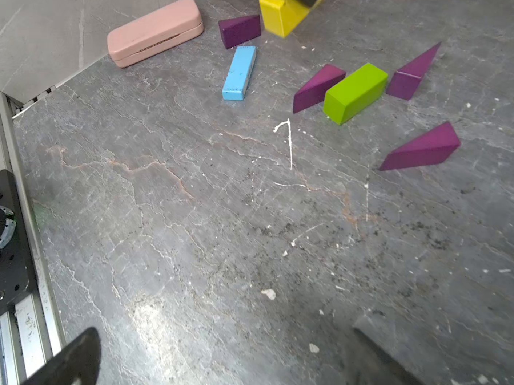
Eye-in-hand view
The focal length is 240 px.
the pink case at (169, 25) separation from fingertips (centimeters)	44
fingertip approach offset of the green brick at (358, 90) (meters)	0.22
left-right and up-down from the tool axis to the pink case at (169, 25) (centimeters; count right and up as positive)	(-10, 15)
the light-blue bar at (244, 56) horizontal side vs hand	right
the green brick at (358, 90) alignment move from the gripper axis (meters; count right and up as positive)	(0.14, 0.07)
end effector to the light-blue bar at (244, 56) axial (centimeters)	33
